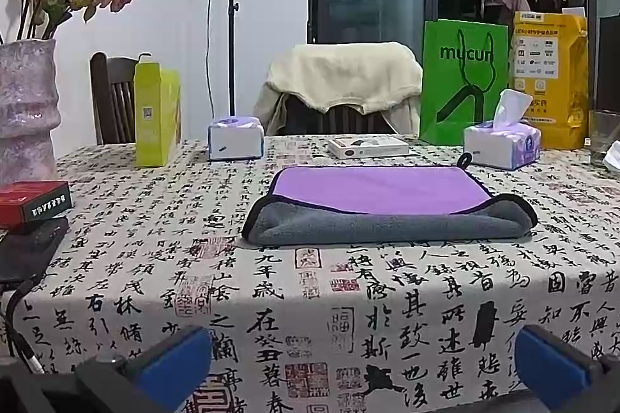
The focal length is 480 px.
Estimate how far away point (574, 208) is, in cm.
57.4
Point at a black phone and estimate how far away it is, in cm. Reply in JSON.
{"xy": [20, 256], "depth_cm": 36.8}
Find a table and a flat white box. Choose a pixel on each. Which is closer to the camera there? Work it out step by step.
Table: at (431, 298), depth ~ 36.6 cm
Flat white box: at (368, 146), depth ~ 84.9 cm
Compare the depths: 36.6 < 84.9
Closer: table
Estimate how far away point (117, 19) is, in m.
1.176
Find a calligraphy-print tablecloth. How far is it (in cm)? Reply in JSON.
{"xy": [590, 272], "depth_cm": 38.8}
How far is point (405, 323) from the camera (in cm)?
36.9
